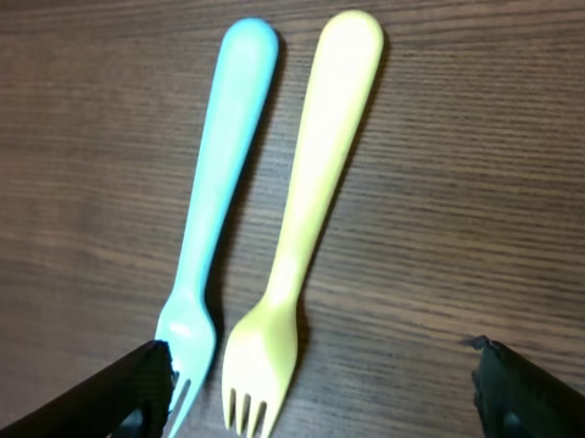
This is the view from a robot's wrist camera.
Suppose the light blue handle near (249, 46) is moved to where the yellow handle near (349, 48) now sits. Which way does it go in the image, right or left?
=> right
If the wrist camera were aimed at the light blue handle near (249, 46), which way should it pan to aim at the yellow handle near (349, 48), left or right?
=> right
